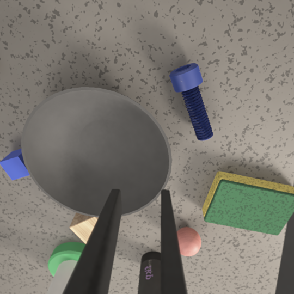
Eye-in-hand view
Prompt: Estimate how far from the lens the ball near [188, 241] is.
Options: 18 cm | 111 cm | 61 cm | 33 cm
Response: 33 cm

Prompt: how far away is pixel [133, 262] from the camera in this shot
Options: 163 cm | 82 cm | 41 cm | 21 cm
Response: 41 cm

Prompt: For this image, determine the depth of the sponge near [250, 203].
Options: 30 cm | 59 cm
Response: 30 cm

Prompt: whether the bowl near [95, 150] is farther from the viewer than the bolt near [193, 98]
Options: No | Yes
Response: Yes

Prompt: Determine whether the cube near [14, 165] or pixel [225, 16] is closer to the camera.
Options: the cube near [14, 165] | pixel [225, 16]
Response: pixel [225, 16]

